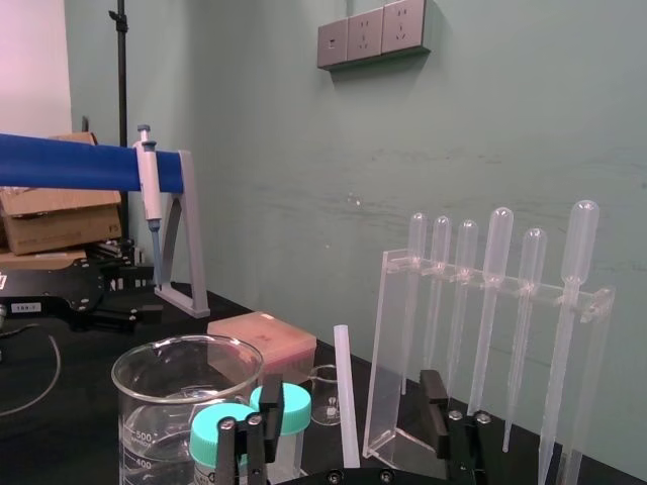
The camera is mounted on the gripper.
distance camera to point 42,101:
91 inches
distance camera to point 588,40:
22 inches
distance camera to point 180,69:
54 inches
